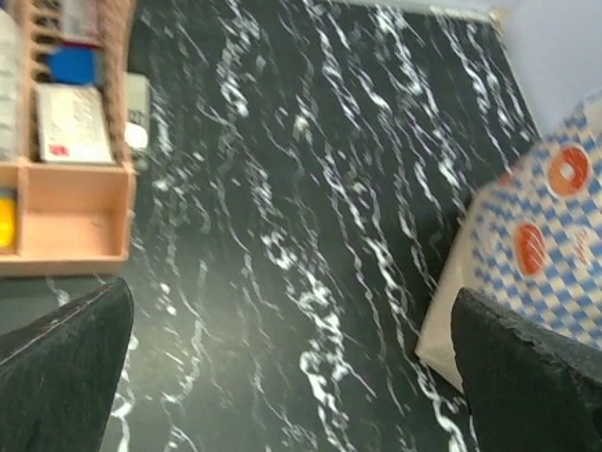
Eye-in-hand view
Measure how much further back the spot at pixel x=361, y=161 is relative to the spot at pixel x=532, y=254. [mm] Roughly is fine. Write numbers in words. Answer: One hundred eighty-six millimetres
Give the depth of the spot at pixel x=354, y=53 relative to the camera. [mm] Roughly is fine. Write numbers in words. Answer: Seven hundred sixty-four millimetres
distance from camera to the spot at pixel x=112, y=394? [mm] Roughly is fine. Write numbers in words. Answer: One hundred thirty-five millimetres
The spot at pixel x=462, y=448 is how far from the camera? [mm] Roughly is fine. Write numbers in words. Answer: Five hundred ninety-seven millimetres
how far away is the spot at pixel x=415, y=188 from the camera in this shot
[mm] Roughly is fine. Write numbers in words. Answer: Seven hundred sixteen millimetres
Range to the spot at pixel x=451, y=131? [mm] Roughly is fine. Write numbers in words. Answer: Seven hundred ninety-four millimetres
